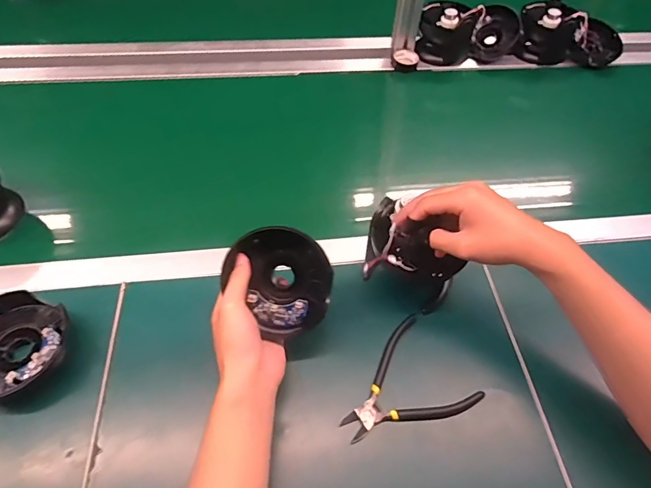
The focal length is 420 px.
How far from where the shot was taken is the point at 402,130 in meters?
1.016

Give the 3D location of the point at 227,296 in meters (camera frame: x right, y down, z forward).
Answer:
(-0.094, 0.050, 0.414)

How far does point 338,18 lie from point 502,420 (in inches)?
47.97

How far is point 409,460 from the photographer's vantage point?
1.429 ft

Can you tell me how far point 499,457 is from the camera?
421mm

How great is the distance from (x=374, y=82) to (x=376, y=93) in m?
0.029

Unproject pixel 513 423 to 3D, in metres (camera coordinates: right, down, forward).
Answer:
(0.197, 0.186, 0.430)

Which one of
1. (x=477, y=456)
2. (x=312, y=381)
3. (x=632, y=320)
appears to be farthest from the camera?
(x=312, y=381)

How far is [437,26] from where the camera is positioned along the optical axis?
770mm

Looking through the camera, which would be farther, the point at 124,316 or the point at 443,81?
the point at 443,81

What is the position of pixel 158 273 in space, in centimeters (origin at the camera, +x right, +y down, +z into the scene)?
(-21.3, 3.7, 55.0)

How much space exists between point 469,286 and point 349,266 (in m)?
0.157

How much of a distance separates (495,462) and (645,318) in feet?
0.656

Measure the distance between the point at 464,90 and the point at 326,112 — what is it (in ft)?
1.077

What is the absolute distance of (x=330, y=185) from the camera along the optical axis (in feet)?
3.122

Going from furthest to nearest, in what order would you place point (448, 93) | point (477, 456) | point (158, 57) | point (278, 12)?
point (278, 12)
point (448, 93)
point (158, 57)
point (477, 456)

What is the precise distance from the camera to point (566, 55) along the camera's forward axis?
80.9 cm

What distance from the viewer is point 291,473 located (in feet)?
1.396

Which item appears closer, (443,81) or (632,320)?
(632,320)

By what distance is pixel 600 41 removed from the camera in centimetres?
81.6

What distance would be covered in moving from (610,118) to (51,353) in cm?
108.0

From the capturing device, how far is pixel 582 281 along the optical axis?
373 mm
